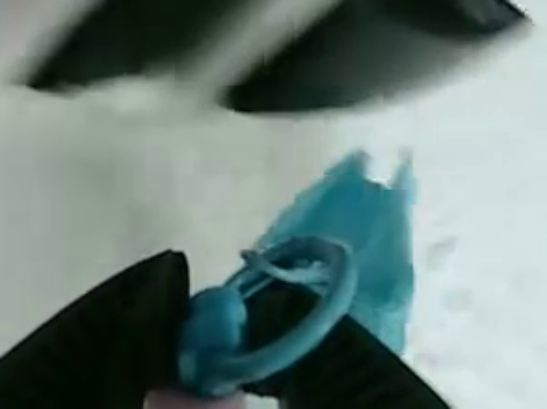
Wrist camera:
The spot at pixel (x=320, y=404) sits 11 cm from the camera.
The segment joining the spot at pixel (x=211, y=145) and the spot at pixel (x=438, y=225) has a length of 10 cm.
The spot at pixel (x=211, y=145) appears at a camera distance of 33 cm.
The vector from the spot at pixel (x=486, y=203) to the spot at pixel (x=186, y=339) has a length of 24 cm.
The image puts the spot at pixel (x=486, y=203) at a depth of 35 cm.
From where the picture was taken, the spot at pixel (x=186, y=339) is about 13 cm away.
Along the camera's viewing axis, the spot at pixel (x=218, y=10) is 10 cm out.
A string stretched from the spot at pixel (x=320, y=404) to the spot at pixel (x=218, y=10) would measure 5 cm.
